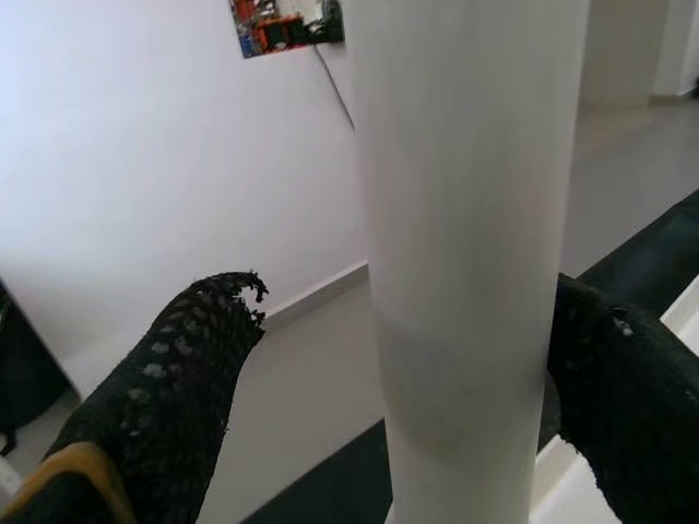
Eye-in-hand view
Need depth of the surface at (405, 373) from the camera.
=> 80 mm.
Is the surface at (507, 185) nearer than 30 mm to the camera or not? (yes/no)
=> No.
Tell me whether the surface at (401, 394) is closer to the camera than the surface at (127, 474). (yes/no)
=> No.
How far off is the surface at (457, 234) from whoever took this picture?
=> 65 mm.
